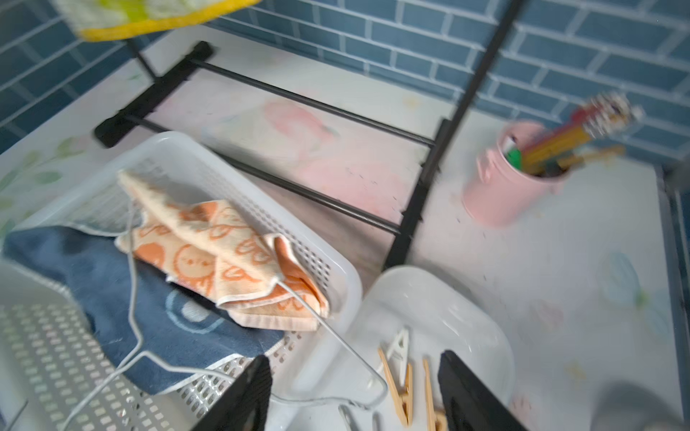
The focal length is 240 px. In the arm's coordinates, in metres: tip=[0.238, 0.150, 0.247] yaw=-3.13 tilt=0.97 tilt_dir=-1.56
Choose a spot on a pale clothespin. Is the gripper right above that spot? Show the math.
Pale clothespin: at (403, 398)
Spot straight below the gripper: (349, 366)
Offset right in the picture ≈ 0.063 m
Offset up in the picture ≈ -0.030 m
Picture right, in the arm's axes = (cos(yaw), sin(yaw)) = (cos(-3.13), sin(-3.13)) = (-1.000, -0.012)
Picture up, in the arm's axes = (-sin(yaw), cos(yaw)) = (0.012, -1.000)
Move = offset right × picture right + offset up × picture up = 0.063 × (-1.000, -0.012) + (-0.030) × (0.012, -1.000) = (-0.063, 0.029) m
New position = tip + move = (0.238, 0.150) + (-0.063, 0.029) = (0.175, 0.179) m
Length of the move = √((-0.063)² + 0.029²) = 0.069 m
Lined up (within 0.02 m)? 0.069 ≥ 0.02, so no
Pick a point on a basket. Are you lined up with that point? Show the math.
Basket: at (63, 351)
Spot straight below the gripper: (349, 366)
Offset right in the picture ≈ -0.306 m
Offset up in the picture ≈ 0.011 m
Picture right, in the arm's axes = (cos(yaw), sin(yaw)) = (cos(-3.13), sin(-3.13)) = (-1.000, -0.012)
Picture up, in the arm's axes = (-sin(yaw), cos(yaw)) = (0.012, -1.000)
Move = offset right × picture right + offset up × picture up = -0.306 × (-1.000, -0.012) + 0.011 × (0.012, -1.000) = (0.306, -0.007) m
New position = tip + move = (0.238, 0.150) + (0.306, -0.007) = (0.544, 0.143) m
Length of the move = √(0.306² + (-0.007)²) = 0.306 m
Lined up (within 0.02 m)? 0.306 ≥ 0.02, so no
